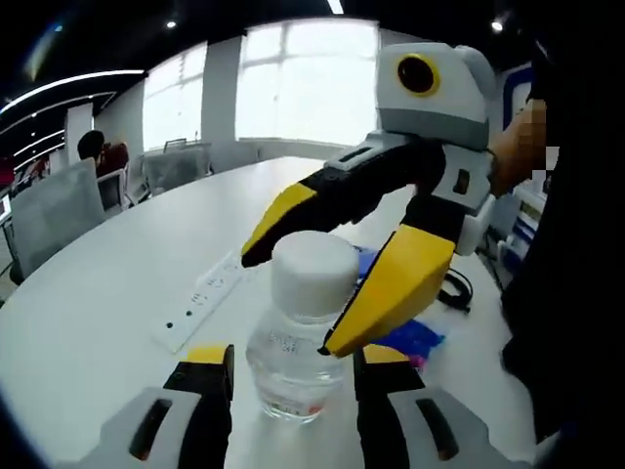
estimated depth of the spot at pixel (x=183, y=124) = 95.9 inches
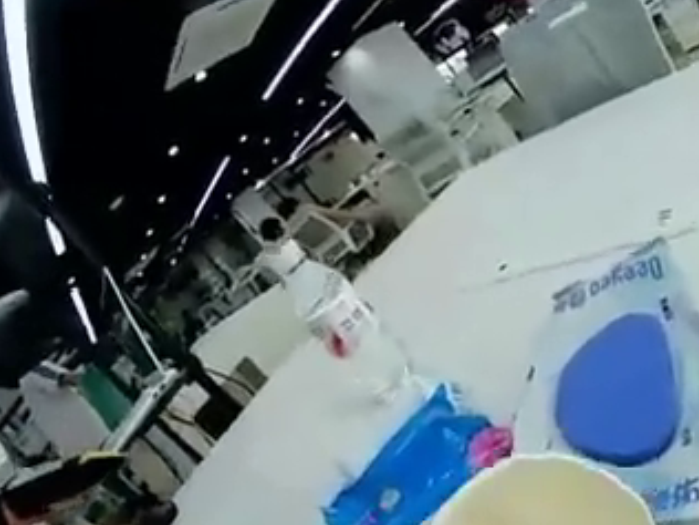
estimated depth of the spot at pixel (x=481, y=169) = 44.4 inches
